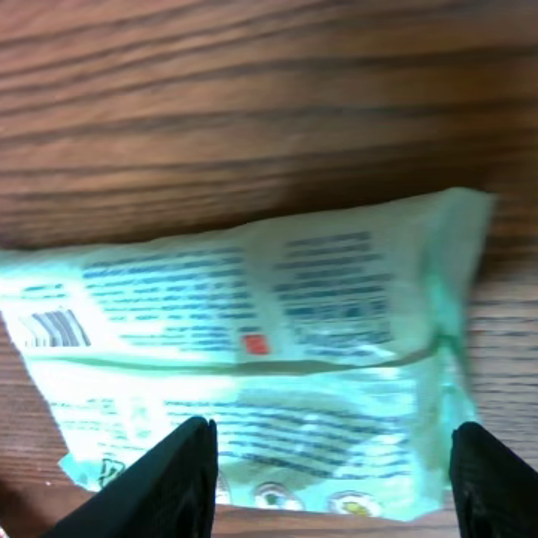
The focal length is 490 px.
Question: Seen from the wrist camera, if a straight sideways move brings the gripper against the barcode, which side of the barcode, left or right, stays untouched?
Answer: left

Question: Could a small leftward step, from the camera's view, help line the gripper up with the barcode?
Answer: yes

